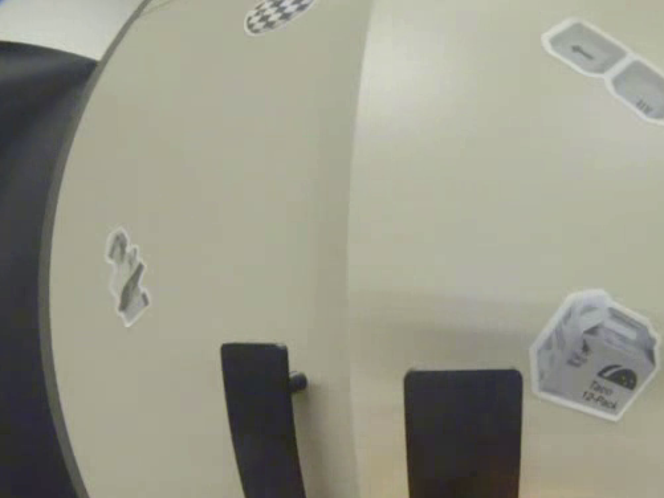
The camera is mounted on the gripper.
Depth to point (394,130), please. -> About 6.9 in.
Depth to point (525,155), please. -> About 6.2 in.
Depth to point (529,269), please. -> About 5.9 in.
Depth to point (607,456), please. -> About 5.1 in.
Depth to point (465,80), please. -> About 6.7 in.
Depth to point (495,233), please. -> About 6.2 in.
